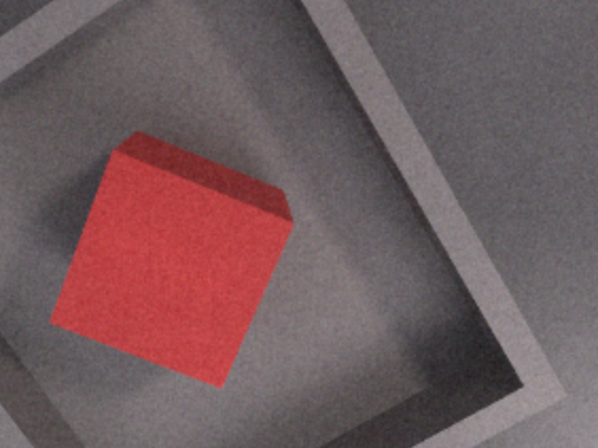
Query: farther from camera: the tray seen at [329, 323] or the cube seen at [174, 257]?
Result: the tray
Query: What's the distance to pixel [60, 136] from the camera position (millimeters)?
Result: 183 millimeters
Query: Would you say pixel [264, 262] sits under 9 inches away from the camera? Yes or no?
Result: yes
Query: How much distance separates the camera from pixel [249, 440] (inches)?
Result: 8.0 inches
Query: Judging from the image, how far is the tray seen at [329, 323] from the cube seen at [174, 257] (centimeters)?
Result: 5.8 centimeters
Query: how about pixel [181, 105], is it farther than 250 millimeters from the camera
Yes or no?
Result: no
